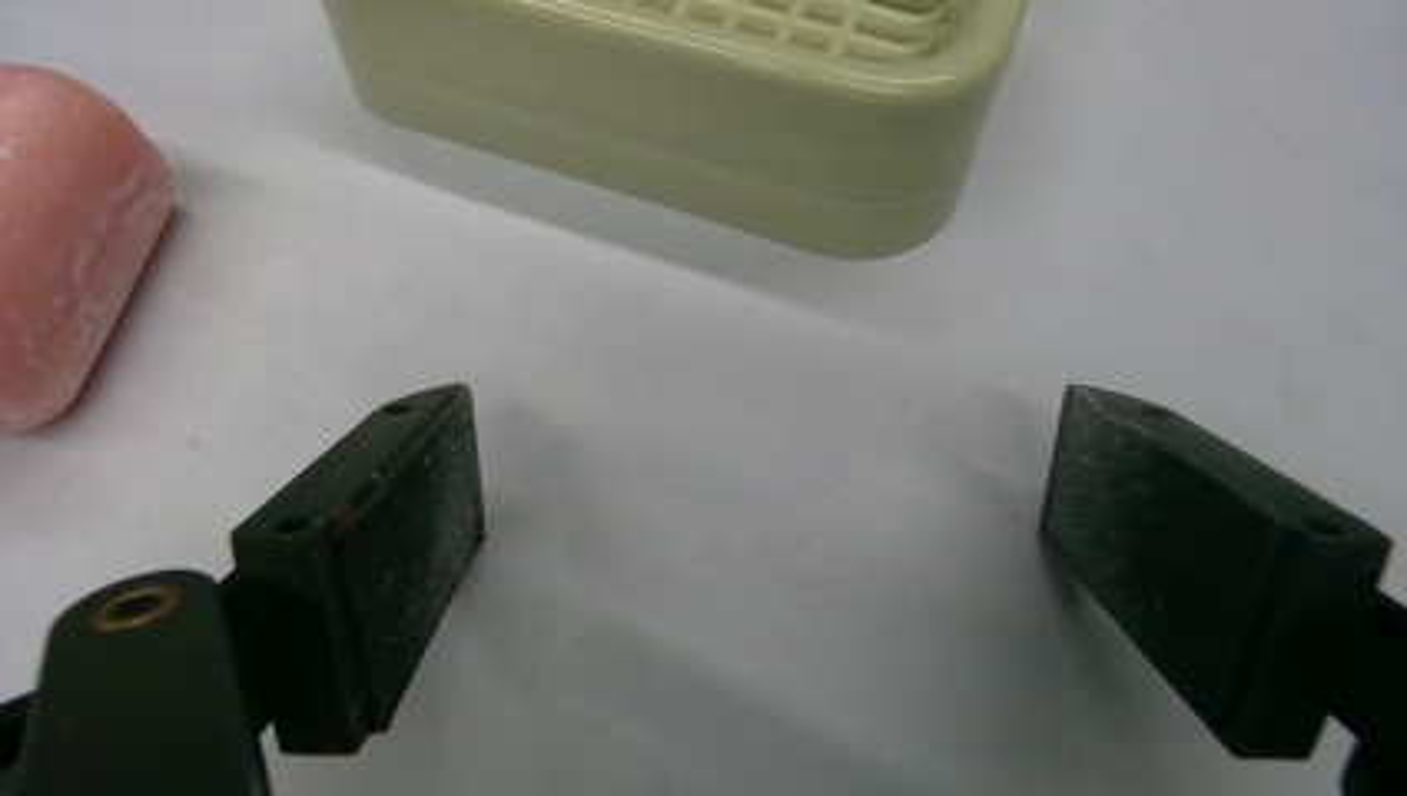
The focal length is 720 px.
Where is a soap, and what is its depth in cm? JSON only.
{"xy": [58, 233], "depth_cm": 10.1}
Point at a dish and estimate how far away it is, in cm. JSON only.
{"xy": [698, 101], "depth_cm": 10.8}
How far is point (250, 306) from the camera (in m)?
0.119
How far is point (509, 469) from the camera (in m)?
0.106
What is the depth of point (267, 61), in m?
0.147
